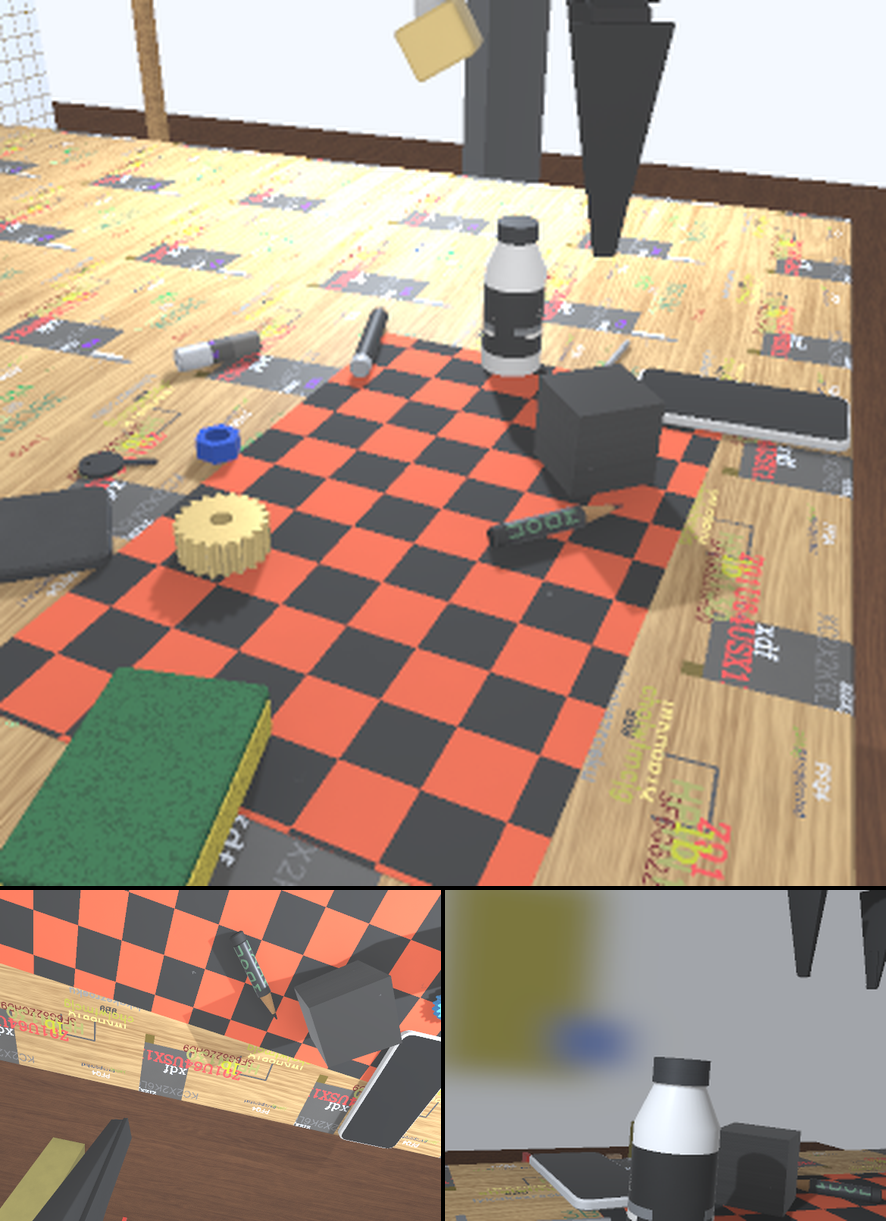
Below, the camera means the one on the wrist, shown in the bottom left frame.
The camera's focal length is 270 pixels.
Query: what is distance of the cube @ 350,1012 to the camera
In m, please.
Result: About 0.210 meters
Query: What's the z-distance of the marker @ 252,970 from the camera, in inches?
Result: About 9.5 inches
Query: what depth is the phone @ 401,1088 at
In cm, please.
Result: About 30.2 centimeters
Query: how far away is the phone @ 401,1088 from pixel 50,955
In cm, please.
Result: About 37.9 centimeters
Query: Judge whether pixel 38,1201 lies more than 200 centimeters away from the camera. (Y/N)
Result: N
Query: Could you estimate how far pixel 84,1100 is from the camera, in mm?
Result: About 1559 millimeters
